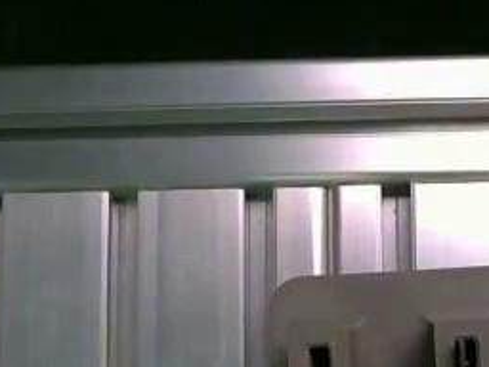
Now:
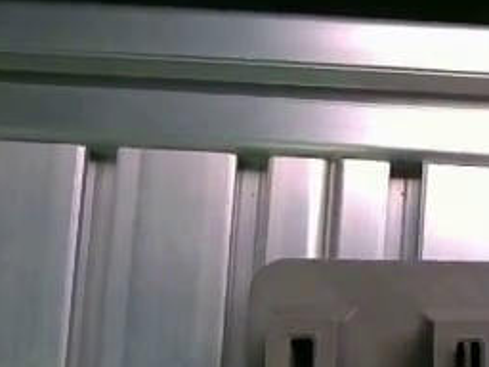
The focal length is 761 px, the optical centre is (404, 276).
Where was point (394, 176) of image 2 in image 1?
[386, 197]
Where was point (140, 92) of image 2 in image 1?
[154, 139]
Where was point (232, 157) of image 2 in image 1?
[240, 191]
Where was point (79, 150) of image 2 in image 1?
[103, 195]
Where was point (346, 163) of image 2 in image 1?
[342, 189]
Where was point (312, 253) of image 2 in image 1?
[318, 270]
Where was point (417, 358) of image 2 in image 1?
[421, 357]
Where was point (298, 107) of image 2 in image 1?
[296, 142]
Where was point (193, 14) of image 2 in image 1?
[196, 65]
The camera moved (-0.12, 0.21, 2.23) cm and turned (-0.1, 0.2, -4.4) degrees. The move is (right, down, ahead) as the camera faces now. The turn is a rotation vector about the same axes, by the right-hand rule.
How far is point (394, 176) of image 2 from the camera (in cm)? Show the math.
Match in image 1: (386, 197)
Lens distortion: small
Corrected for the turn = (386, 197) rotated by (0.1, -0.2, 4.4) degrees = (390, 194)
Shift in y = 194 - 176 = 18 px
Pixels from centre = 194 - 276 = -82 px
Depth = (focal length * move down - pixels from centre * move ahead) / shift = (761 * 0.21 - (-82) * 2.23) / 18 = (159.81 - (-182.86)) / 18 = 342.67 / 18 = 19.0 cm
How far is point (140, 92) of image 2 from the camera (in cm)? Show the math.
Match in image 1: (154, 139)
Lens distortion: small
Corrected for the turn = (154, 139) rotated by (0.1, -0.2, 4.4) degrees = (162, 119)
Shift in y = 119 - 92 = 27 px
Pixels from centre = 119 - 276 = -157 px
Depth = (focal length * move down - pixels from centre * move ahead) / shift = (761 * 0.21 - (-157) * 2.23) / 27 = (159.81 - (-350.11)) / 27 = 509.92 / 27 = 18.9 cm
